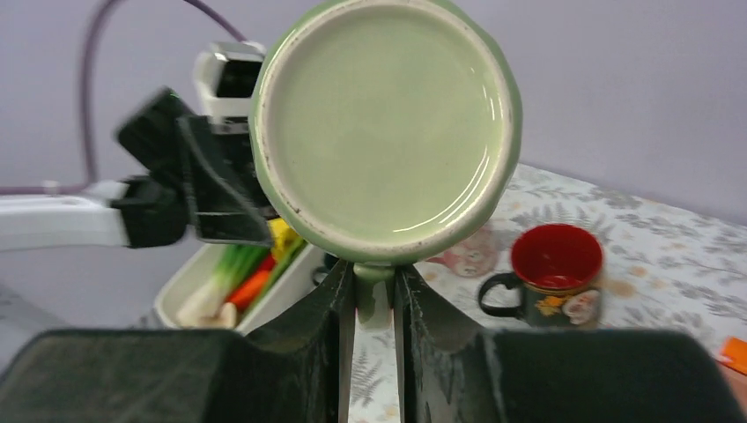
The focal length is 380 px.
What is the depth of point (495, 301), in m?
0.560
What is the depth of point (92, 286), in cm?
76.7
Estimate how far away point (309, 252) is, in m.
0.674
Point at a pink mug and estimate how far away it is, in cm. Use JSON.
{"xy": [470, 257], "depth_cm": 57.2}
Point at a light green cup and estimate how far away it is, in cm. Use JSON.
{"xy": [385, 119], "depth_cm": 10.2}
